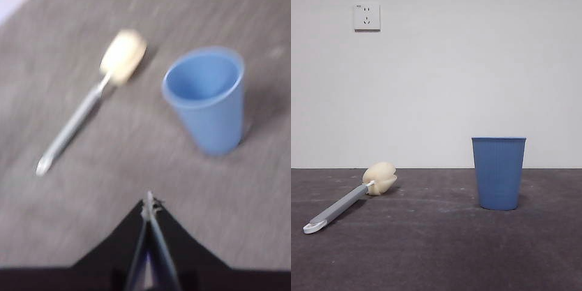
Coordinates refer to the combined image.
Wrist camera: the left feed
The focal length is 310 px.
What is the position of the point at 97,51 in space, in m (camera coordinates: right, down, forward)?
(-0.093, -0.182, 0.614)

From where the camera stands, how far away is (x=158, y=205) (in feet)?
0.411

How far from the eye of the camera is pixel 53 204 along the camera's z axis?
1.408 ft

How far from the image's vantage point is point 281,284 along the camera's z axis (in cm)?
5.5

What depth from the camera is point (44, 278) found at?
5.5 cm

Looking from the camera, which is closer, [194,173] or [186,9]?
[194,173]

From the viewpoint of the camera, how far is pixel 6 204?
1.504 feet

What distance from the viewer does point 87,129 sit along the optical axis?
0.493 m

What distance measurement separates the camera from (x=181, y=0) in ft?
2.049

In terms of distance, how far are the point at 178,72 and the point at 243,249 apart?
0.663ft

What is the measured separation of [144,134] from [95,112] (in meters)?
0.110

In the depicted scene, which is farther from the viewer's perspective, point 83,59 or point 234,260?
point 83,59

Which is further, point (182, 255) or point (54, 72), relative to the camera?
point (54, 72)

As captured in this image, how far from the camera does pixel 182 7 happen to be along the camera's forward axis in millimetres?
609

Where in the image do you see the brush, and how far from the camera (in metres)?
(89, 109), 0.516 metres

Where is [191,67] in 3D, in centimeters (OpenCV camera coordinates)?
(5.3, -9.0, 36.2)

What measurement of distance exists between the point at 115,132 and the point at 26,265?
0.211 metres

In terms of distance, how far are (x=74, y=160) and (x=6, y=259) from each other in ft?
0.509

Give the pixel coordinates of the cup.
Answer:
(208, 99)
